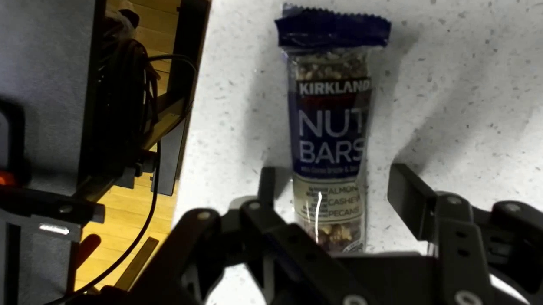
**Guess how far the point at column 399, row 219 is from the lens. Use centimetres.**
Maybe 17.4 cm.

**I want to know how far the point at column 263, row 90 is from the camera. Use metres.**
0.150 m.

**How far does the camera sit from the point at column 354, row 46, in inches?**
Approximately 5.1 in.

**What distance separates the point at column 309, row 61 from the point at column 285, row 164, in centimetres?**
They're about 5.5 cm apart.

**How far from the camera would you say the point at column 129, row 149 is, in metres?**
Maybe 0.310 m.

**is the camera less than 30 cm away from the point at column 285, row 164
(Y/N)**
Y

